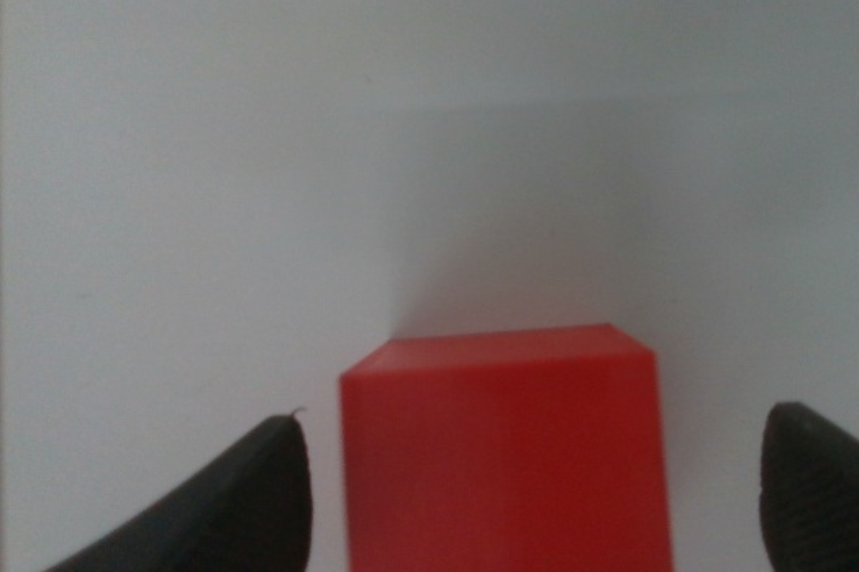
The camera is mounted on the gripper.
Distance from the fingertips to the cube: 7 mm.
